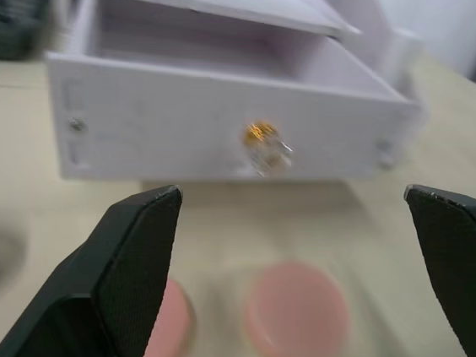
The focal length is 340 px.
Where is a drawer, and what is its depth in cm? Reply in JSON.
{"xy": [147, 80], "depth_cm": 12.1}
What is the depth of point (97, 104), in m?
0.122
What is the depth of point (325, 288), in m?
0.201
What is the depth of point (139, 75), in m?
0.119
